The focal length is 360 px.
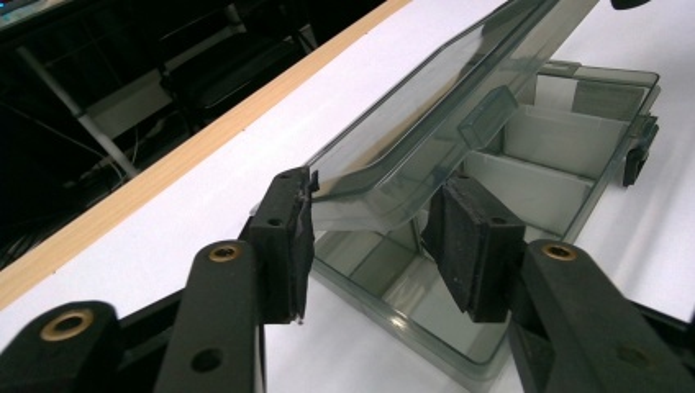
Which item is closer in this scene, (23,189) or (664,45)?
(664,45)

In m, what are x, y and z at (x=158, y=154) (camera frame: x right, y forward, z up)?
(-0.926, 1.731, 0.206)

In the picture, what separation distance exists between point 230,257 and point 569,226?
0.13 meters

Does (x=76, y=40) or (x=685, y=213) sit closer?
(x=685, y=213)

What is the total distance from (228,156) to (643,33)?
1.236 ft

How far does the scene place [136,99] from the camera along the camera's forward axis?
1444 mm

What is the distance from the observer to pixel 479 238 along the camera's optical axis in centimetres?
7.8

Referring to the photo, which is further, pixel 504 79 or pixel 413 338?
pixel 413 338

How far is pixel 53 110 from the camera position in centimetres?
140.1

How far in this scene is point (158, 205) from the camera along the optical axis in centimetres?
31.0

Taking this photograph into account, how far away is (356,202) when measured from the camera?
9.2cm

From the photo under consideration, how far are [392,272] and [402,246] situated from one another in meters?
0.02

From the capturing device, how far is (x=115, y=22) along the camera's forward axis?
139.8 cm

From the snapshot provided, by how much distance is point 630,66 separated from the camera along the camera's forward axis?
0.891ft

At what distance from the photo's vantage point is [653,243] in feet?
0.57

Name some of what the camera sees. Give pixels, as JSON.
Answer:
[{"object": "lid", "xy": [425, 123]}]

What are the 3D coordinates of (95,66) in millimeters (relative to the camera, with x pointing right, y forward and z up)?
(-1002, 1405, 520)

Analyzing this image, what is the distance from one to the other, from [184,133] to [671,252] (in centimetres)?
196.9
